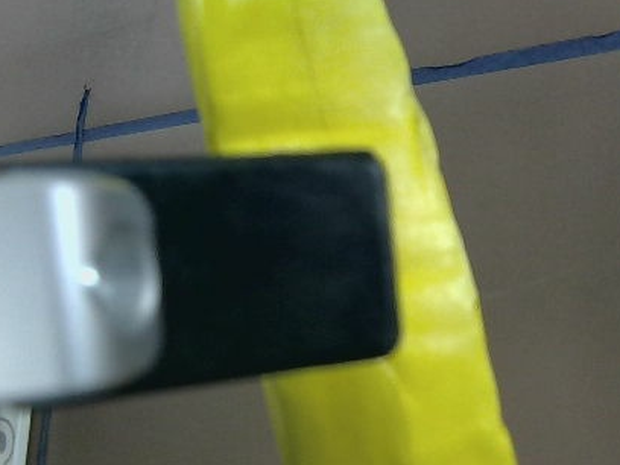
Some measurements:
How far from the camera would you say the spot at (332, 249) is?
84 mm or so.
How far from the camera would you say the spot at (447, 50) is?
377 mm or so.
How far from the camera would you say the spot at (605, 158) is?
322 mm or so.
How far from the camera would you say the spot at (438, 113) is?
375 mm or so.
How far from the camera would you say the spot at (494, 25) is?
365 mm or so.
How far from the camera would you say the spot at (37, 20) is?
599 mm or so.
